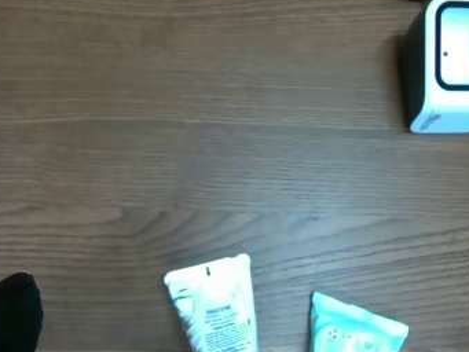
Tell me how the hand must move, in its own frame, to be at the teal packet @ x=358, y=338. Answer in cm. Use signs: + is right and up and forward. 8.0, -25.3, 20.2
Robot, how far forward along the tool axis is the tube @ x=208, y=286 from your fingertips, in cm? 21.9
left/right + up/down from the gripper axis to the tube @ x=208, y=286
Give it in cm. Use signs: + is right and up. -5.0, -20.9
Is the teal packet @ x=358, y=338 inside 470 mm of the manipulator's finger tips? Yes
